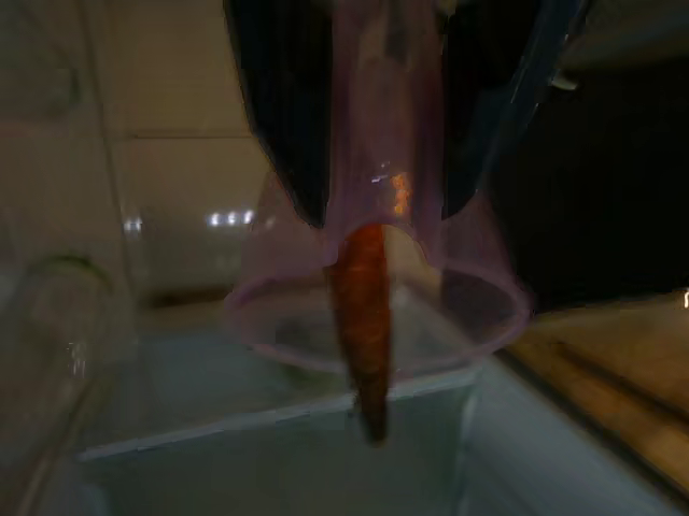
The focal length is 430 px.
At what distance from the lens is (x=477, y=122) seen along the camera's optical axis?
0.239 ft

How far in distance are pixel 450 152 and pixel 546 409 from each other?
477 mm

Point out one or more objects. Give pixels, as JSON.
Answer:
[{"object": "clear pink cup", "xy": [484, 253]}]

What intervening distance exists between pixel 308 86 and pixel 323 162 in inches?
0.57

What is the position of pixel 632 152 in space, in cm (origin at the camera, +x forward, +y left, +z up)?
(89.9, -61.0, 24.3)

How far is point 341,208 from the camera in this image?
9.1cm

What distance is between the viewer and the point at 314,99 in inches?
2.75

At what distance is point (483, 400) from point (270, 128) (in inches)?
22.21

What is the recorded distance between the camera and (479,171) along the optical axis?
0.081 m

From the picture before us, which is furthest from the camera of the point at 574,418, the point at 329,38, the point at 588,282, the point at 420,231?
the point at 588,282

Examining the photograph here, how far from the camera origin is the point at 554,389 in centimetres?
48.8

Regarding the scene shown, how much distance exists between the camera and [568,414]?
1.483 feet

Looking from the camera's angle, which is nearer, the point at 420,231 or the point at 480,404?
the point at 420,231

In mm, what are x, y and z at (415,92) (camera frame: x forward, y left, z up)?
(85, -14, 35)

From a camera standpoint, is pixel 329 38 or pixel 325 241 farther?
pixel 325 241

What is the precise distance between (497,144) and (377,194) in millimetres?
25

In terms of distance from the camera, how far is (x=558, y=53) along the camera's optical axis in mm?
66

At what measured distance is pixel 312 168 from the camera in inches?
3.10
